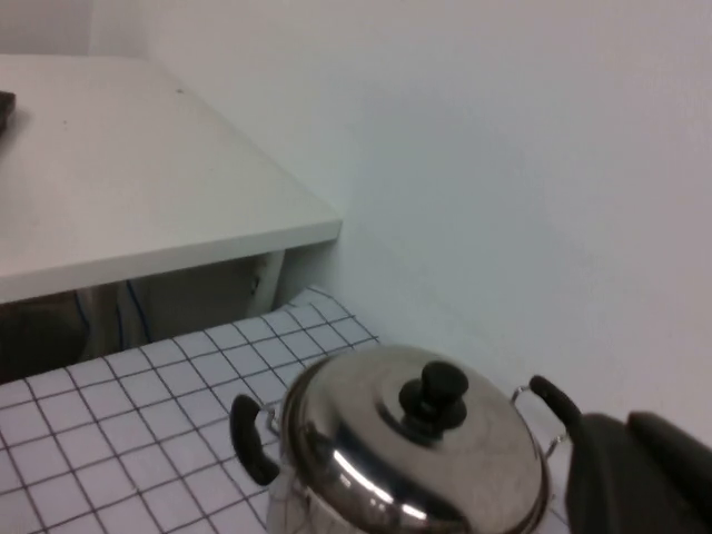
Could you figure out which of the spot at pixel (278, 322) and the spot at pixel (240, 293) is farther away?
=> That's the spot at pixel (240, 293).
I'd like the distance from the camera to the spot at pixel (193, 39). Use cm.
=> Roughly 113.0 cm.
Distance of the spot at pixel (139, 243) relative to the spot at pixel (193, 39)? Use cm.
=> Roughly 52.4 cm.
